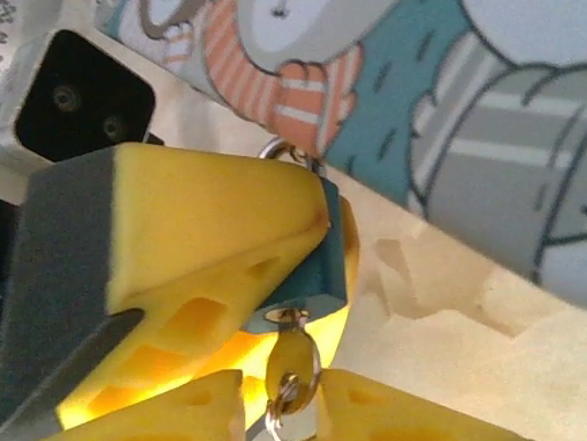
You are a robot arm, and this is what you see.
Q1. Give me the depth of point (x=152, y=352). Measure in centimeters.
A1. 10 centimeters

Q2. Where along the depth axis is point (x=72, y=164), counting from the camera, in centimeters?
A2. 11 centimeters

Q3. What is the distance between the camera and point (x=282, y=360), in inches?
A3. 4 inches

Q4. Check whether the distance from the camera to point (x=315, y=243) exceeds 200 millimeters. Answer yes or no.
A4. no

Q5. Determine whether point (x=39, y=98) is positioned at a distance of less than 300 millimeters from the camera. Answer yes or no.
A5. yes

